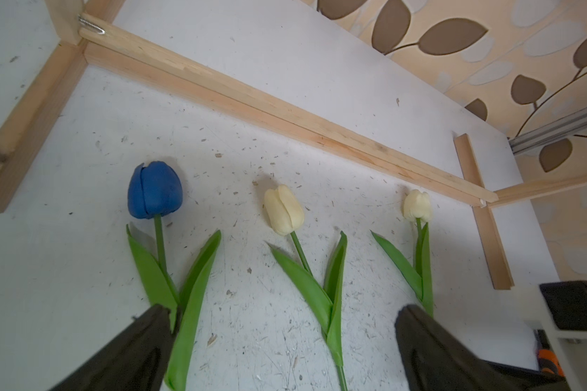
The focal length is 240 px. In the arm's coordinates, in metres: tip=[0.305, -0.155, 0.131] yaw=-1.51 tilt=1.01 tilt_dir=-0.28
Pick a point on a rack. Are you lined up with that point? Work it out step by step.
Rack: pixel (278, 107)
Spot straight below the gripper: (215, 312)
Gap right in the image ≈ 0.030 m
Gap up in the image ≈ 0.176 m
Image right, in the arm's axes = (cos(yaw), sin(yaw)) = (cos(-1.51), sin(-1.51)) = (0.061, -0.998)
Image up, in the arm's axes = (-sin(yaw), cos(yaw)) = (0.998, 0.061)
Move = gap right · image right + gap up · image up = 0.030 · (0.061, -0.998) + 0.176 · (0.998, 0.061) = (0.177, -0.019) m
New position = tip + move = (0.305, -0.155) + (0.177, -0.019) = (0.482, -0.174) m
Length of the move = √(0.177² + (-0.019)²) = 0.178 m
Lined up (within 0.02 m)? 0.178 ≥ 0.02, so no
